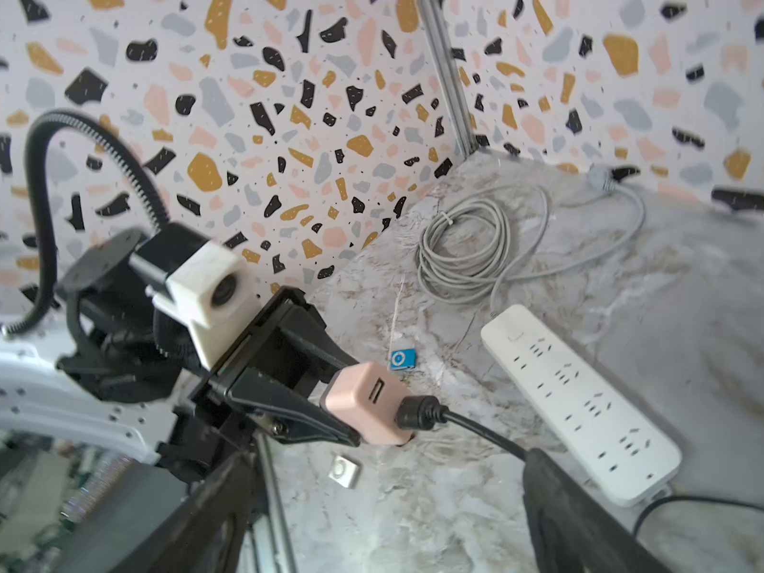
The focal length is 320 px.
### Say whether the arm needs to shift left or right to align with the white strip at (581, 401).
right

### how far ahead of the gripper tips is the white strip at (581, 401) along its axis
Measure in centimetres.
Approximately 20.3 centimetres.

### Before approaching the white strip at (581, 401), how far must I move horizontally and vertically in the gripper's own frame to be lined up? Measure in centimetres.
21.2 centimetres right and 17.9 centimetres down.

